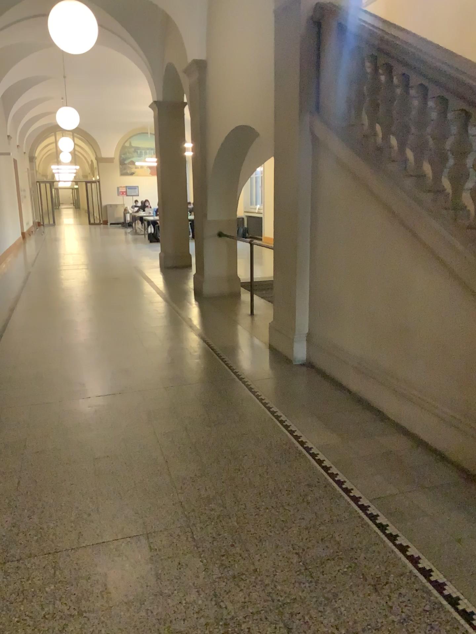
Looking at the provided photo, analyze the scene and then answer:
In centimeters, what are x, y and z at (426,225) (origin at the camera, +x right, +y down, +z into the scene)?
(110, -49, 306)

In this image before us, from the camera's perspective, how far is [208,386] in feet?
13.8

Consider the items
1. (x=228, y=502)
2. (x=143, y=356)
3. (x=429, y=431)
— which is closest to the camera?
(x=228, y=502)

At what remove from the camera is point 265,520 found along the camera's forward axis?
248cm

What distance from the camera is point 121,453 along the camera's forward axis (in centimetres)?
315

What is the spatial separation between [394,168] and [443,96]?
57 cm

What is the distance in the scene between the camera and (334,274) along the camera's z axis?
4.20m

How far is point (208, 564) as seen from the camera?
7.19 ft

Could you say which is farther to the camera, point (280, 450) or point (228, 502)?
point (280, 450)

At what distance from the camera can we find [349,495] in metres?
2.67

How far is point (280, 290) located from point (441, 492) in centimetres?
257

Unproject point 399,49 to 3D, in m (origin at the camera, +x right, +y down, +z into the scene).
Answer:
(0.99, -1.59, 3.19)

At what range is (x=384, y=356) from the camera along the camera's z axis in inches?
143

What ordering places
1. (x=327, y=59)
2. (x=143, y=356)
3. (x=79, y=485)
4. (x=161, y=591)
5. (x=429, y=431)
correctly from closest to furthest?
(x=161, y=591), (x=79, y=485), (x=429, y=431), (x=327, y=59), (x=143, y=356)

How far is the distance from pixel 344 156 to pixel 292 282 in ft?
4.10

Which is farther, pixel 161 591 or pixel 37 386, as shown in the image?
pixel 37 386

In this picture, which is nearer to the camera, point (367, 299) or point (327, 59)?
point (367, 299)

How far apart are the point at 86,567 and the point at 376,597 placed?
1174 millimetres

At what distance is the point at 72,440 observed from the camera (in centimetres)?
331

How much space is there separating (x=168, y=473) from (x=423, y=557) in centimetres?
137

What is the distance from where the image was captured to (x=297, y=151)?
4492 millimetres

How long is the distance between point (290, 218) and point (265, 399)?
169cm

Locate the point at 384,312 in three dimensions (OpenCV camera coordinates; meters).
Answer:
(1.00, 0.01, 3.58)
